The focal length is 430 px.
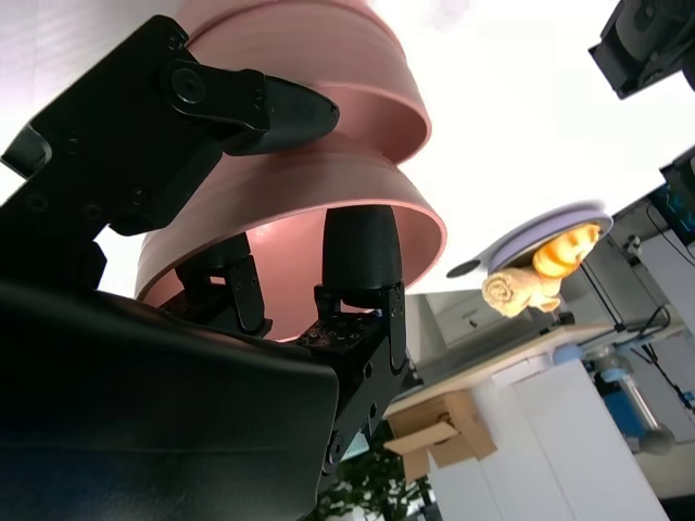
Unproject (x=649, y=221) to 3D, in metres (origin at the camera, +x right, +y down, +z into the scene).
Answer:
(1.623, -0.225, 2.296)

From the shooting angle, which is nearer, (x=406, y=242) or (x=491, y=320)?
(x=406, y=242)

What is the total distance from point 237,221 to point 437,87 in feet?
0.813

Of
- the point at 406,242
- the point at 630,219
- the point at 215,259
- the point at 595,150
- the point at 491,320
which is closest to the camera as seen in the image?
the point at 215,259

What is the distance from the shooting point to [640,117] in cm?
41.8

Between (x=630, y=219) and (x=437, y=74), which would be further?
(x=630, y=219)

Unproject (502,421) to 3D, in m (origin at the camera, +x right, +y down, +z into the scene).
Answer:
(0.654, 0.682, 1.835)

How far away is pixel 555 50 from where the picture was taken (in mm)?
310

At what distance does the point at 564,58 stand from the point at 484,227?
0.784ft

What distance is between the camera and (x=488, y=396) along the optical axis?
6.183ft

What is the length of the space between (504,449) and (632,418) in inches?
20.61

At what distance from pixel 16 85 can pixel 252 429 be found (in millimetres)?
234

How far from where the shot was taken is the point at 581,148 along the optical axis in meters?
0.436

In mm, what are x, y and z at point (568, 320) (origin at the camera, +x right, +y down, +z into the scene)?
(743, 195, 1451)

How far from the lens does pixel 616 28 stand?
148 millimetres

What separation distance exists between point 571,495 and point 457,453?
1.494 feet

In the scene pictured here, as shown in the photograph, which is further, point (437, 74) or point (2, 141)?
point (437, 74)

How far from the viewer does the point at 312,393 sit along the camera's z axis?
0.272ft

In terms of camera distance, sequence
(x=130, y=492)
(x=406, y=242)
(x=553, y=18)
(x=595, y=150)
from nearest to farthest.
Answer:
1. (x=130, y=492)
2. (x=406, y=242)
3. (x=553, y=18)
4. (x=595, y=150)

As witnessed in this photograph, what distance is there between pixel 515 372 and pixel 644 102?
146.7cm

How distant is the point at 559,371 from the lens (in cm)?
167.4

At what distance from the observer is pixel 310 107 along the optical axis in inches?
4.21

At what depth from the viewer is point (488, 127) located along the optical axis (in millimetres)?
365
